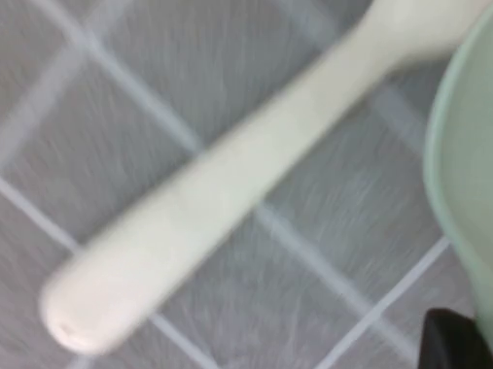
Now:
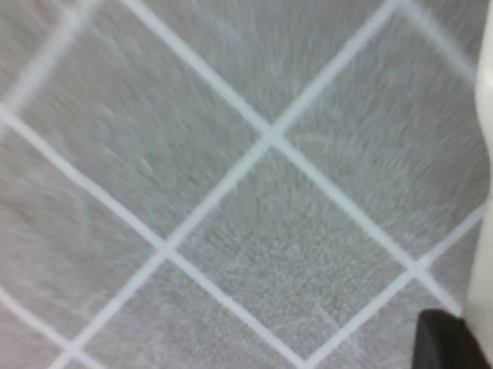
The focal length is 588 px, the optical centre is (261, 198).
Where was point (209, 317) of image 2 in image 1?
[35, 251]
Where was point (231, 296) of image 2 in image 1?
[58, 228]
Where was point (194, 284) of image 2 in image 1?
[18, 214]
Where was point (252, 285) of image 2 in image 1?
[79, 216]
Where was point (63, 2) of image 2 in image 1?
out of view
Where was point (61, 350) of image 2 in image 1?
out of view
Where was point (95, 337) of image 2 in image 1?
out of view
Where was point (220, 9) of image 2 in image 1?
out of view
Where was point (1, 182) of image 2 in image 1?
out of view
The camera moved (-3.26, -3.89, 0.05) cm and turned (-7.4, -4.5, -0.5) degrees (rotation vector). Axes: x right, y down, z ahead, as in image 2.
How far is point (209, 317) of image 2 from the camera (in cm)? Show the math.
Same point in image 1: (35, 251)
Lens distortion: small
Corrected for the turn = (35, 251) rotated by (7.4, 4.5, 0.5) degrees = (87, 173)
Shift in y = 173 − 317 = -144 px
Pixels from centre = 173 − 198 = -25 px
Depth = (focal length × move down − pixels from centre × move ahead) / shift = (588 × (-3.89) − (-25) × 0.05) / (-144) = (-2287.32 − (-1.25)) / (-144) = -2286.07 / (-144) = 15.9 cm
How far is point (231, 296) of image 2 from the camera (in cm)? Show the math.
Same point in image 1: (58, 228)
Lens distortion: small
Corrected for the turn = (58, 228) rotated by (7.4, 4.5, 0.5) degrees = (108, 151)
Shift in y = 151 − 296 = -145 px
Pixels from centre = 151 − 198 = -47 px
Depth = (focal length × move down − pixels from centre × move ahead) / shift = (588 × (-3.89) − (-47) × 0.05) / (-145) = (-2287.32 − (-2.35)) / (-145) = -2284.97 / (-145) = 15.8 cm
